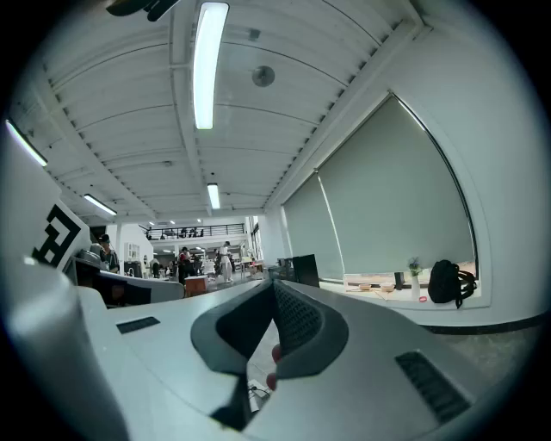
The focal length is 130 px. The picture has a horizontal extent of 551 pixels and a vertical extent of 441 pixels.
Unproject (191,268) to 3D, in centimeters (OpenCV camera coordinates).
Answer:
(-266.6, 166.8, 361.5)

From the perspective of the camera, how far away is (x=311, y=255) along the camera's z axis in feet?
6.470

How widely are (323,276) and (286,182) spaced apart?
218.2cm

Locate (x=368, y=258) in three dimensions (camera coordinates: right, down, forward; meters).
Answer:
(1.241, 0.562, 1.465)

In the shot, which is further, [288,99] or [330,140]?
[330,140]

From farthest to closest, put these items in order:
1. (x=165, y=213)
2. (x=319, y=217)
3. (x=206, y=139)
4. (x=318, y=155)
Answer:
(x=165, y=213), (x=319, y=217), (x=318, y=155), (x=206, y=139)

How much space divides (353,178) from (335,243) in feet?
3.482

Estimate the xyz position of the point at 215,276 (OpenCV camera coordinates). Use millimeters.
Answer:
(-2560, 2634, 5095)

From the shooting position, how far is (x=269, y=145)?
2028mm

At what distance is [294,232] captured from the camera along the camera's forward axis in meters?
3.283

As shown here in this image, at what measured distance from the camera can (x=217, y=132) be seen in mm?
1556

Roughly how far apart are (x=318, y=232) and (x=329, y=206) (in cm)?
58.2

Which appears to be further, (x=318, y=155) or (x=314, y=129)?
(x=318, y=155)

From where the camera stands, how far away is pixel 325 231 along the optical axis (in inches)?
88.29

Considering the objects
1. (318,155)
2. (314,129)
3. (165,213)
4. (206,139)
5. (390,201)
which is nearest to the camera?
(390,201)

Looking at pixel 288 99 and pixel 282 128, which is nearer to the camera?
pixel 288 99

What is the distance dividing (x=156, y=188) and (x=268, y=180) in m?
2.616

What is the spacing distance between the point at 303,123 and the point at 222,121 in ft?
3.789

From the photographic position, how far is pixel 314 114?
5.051 feet

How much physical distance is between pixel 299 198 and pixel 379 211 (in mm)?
1848

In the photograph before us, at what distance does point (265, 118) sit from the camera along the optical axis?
1.518m

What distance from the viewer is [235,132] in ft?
5.358

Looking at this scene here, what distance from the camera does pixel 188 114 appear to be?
109.6cm
